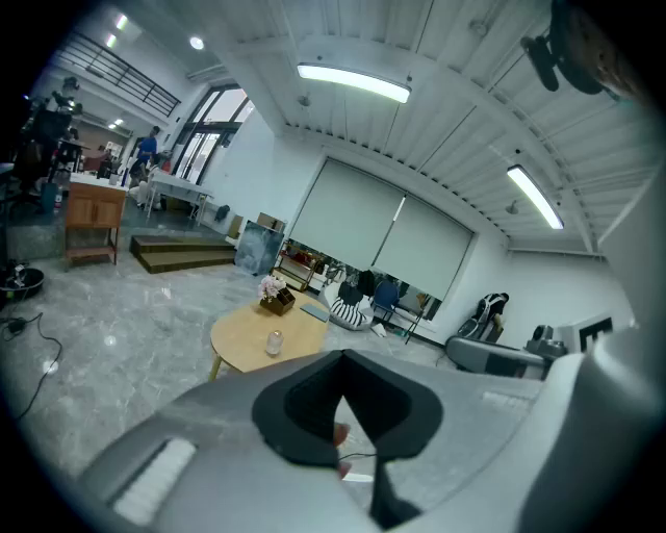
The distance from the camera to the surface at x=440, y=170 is 1.94 m.
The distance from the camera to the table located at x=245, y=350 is 0.54 m.
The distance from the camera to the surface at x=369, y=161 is 2.36 m.
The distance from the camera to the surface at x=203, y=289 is 1.35 m.
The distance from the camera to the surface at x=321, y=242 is 2.85 m.
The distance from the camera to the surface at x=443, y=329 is 2.59 m.
